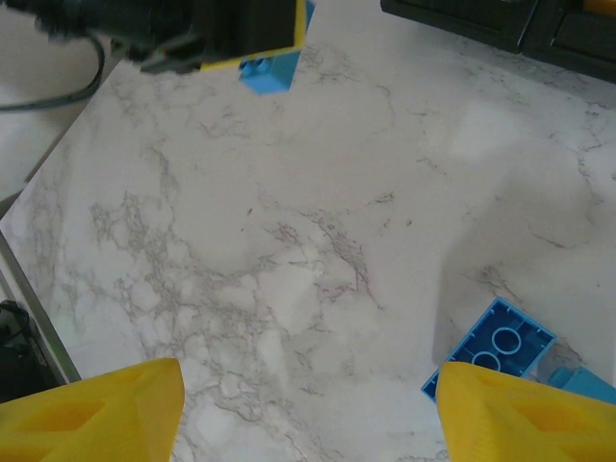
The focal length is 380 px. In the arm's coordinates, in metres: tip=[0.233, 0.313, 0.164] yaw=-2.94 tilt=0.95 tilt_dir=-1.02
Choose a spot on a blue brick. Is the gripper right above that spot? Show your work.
Blue brick: at (505, 342)
Going straight down, the gripper lands at: (423, 398)
Gap right in the image ≈ 0.048 m
Gap up in the image ≈ 0.025 m
Image right, in the arm's axes = (cos(yaw), sin(yaw)) = (cos(-2.94), sin(-2.94)) = (-0.980, -0.200)
Image up, in the arm's axes = (-sin(yaw), cos(yaw)) = (0.200, -0.980)
Move = gap right × image right + gap up × image up = 0.048 × (-0.980, -0.200) + 0.025 × (0.200, -0.980) = (-0.042, -0.034) m
Target = tip + move = (0.233, 0.313) + (-0.042, -0.034) = (0.191, 0.279) m
Length of the move = √((-0.042)² + (-0.034)²) = 0.054 m
Lined up (within 0.02 m)? 0.054 ≥ 0.02, so no
